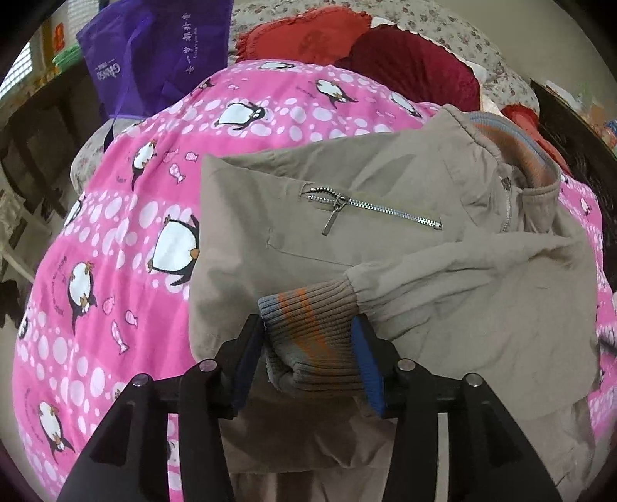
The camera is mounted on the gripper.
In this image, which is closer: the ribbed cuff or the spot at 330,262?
ribbed cuff
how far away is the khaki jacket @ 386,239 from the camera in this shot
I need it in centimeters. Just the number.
15
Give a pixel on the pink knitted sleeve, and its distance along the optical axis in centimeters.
Can't see any pink knitted sleeve
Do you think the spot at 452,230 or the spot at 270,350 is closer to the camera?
spot at 270,350
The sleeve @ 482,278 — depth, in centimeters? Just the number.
13
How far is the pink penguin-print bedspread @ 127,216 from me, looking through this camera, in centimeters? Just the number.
15
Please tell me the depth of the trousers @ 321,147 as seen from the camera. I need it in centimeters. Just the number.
Trousers not found
